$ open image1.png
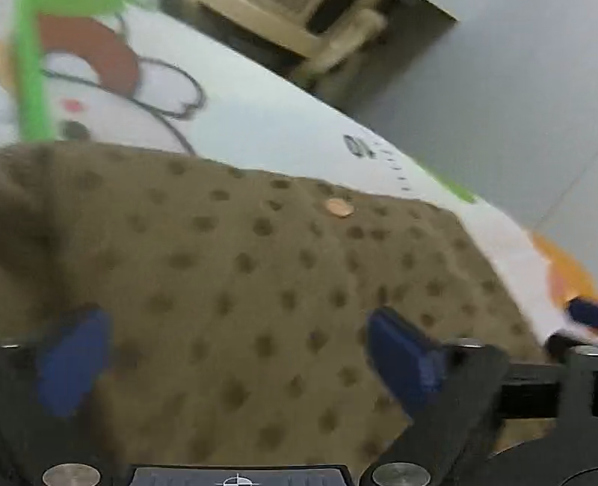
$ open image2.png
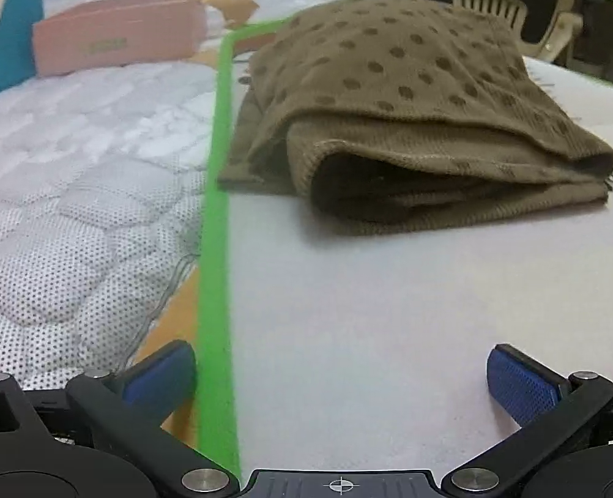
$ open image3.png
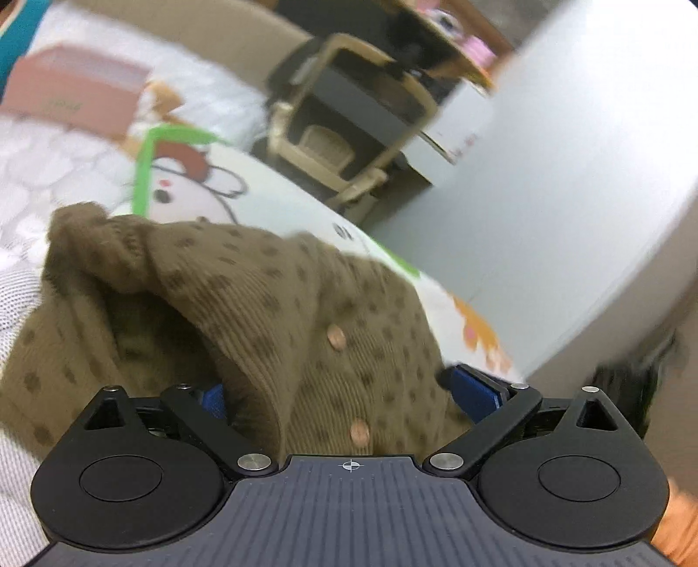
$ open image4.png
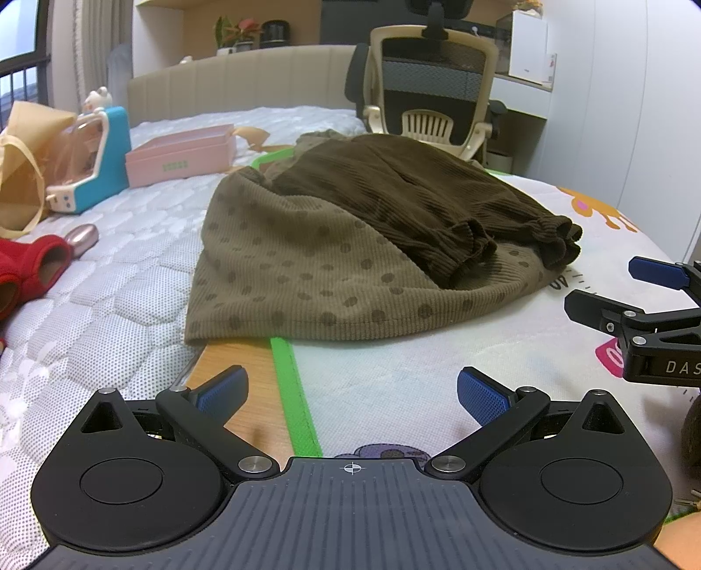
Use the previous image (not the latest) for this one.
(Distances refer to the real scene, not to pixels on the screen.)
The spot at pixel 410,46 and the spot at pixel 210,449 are 108.6 centimetres apart.
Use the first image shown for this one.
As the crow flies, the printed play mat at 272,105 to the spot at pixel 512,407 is 35.4 centimetres.
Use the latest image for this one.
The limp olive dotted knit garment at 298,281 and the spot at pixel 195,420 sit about 16.0 centimetres from each other.
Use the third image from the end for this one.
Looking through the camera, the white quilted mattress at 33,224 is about 21.5 centimetres away.
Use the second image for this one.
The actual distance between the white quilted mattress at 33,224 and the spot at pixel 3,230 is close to 1.8 centimetres.
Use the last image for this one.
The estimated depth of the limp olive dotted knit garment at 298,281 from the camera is 23.0 centimetres.
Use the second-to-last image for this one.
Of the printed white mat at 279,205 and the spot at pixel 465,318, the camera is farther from the spot at pixel 465,318.
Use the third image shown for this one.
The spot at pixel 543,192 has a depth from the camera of 101.6 centimetres.
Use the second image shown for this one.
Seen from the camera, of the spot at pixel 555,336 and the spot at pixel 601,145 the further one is the spot at pixel 601,145.
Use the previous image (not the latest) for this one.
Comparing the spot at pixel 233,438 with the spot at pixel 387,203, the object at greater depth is the spot at pixel 387,203.
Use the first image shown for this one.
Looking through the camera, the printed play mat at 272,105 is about 41.6 centimetres away.
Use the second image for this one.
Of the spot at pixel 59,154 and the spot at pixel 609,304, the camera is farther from the spot at pixel 59,154.
